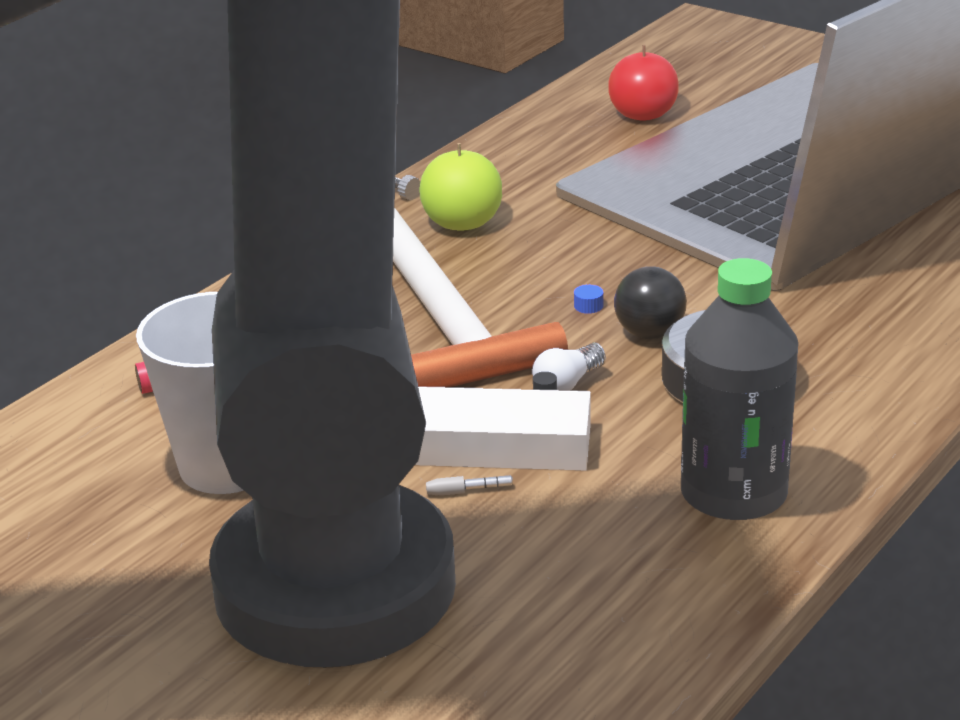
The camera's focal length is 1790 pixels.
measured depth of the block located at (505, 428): 110.5 centimetres
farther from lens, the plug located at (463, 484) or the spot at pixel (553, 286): the spot at pixel (553, 286)
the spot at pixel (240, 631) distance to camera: 97.2 centimetres
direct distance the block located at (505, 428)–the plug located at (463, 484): 4.5 centimetres
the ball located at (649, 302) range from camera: 120.8 centimetres
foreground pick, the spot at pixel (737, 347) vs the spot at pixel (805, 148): the spot at pixel (737, 347)
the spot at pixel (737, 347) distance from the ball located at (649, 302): 20.5 centimetres
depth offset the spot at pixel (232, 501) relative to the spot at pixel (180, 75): -225.1 centimetres
